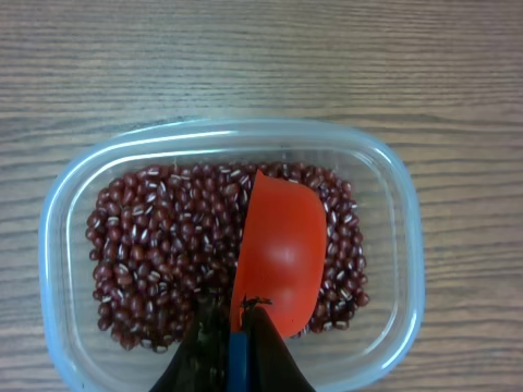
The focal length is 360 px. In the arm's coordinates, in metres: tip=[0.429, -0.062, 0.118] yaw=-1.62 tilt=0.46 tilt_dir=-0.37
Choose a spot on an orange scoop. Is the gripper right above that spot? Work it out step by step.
Orange scoop: at (283, 244)
Spot straight below the gripper: (217, 265)
Offset right in the picture ~ 0.017 m
Offset up in the picture ~ 0.019 m
Picture right, in the arm's axes = (cos(yaw), sin(yaw)) = (cos(-1.62), sin(-1.62)) = (-0.049, -0.999)
Picture up, in the arm's axes = (-sin(yaw), cos(yaw)) = (0.999, -0.049)
Move = offset right * picture right + offset up * picture up = 0.017 * (-0.049, -0.999) + 0.019 * (0.999, -0.049) = (0.018, -0.018) m
Target = tip + move = (0.429, -0.062) + (0.018, -0.018) = (0.447, -0.080) m
Length of the move = sqrt(0.018**2 + (-0.018)**2) = 0.025 m
Lined up (within 0.02 m)? 0.025 >= 0.02, so no
